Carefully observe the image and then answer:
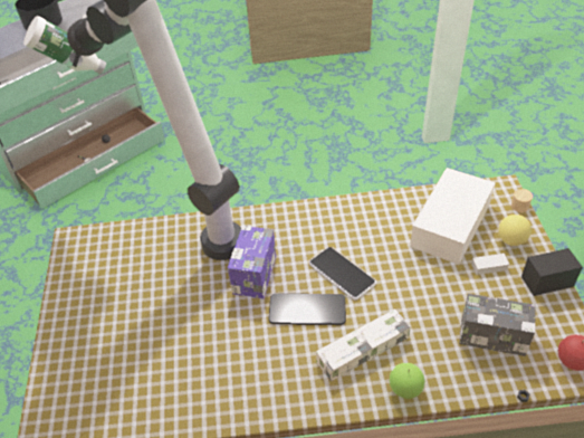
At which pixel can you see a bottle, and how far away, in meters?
[57, 45], 1.340 meters

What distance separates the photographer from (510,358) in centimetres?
123.9

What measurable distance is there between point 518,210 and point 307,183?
142.8 cm

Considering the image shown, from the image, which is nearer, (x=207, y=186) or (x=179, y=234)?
(x=207, y=186)

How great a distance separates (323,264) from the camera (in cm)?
140.6

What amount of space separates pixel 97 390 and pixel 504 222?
2.973 ft

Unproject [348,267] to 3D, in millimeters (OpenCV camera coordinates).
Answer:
(122, 105, 1397)

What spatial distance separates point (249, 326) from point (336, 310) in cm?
18.1

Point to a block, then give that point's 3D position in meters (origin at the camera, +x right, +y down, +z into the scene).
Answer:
(489, 264), at (0.413, 0.095, 1.374)

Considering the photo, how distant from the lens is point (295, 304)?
4.378ft

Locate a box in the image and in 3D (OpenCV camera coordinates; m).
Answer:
(551, 272), at (0.508, 0.105, 1.295)

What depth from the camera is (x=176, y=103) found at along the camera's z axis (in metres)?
1.196

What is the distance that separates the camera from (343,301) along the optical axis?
1.336 meters

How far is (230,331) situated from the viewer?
130.4 centimetres

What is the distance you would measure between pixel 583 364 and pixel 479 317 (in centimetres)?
19.4

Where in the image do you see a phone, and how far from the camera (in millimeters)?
(307, 310), 1324 millimeters

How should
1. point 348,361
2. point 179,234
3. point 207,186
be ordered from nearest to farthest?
point 348,361 → point 207,186 → point 179,234

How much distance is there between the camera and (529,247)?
1427mm

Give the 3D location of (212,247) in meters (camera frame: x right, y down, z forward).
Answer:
(-0.175, 0.063, 1.417)

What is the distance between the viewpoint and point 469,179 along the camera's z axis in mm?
1481
